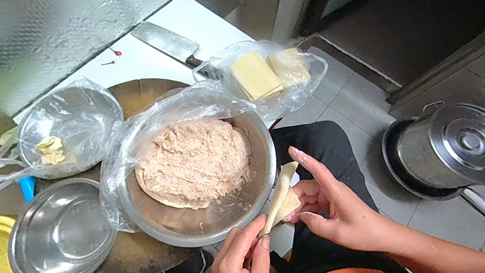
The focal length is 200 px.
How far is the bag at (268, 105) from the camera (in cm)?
48.6
